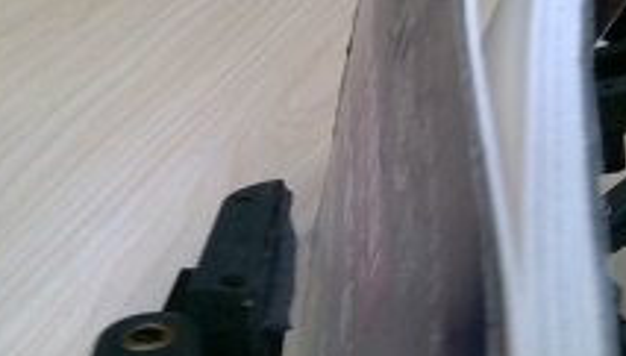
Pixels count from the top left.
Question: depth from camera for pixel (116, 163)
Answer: about 36.6 cm

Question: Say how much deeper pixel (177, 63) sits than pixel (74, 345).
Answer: about 11.9 cm

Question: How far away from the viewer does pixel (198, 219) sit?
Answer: about 35.0 cm

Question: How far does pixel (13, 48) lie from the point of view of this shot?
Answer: about 41.0 cm

